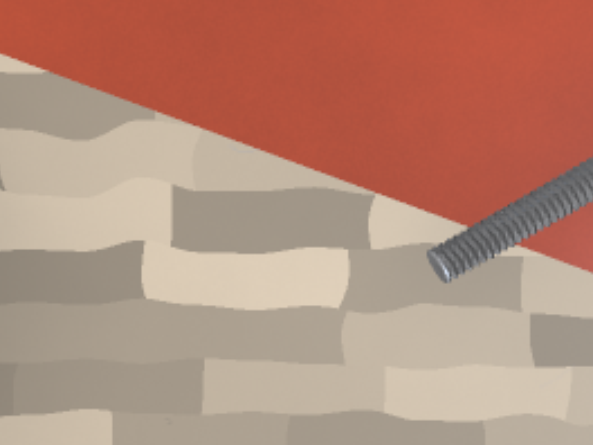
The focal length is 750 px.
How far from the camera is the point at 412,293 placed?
0.162 meters

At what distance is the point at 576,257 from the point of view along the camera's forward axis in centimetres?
16.6

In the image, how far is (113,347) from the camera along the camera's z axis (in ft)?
0.504

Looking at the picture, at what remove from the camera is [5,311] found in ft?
0.492

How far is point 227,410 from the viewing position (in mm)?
158

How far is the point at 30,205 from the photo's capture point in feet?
0.489

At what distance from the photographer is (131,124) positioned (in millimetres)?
151

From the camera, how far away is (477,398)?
0.166m
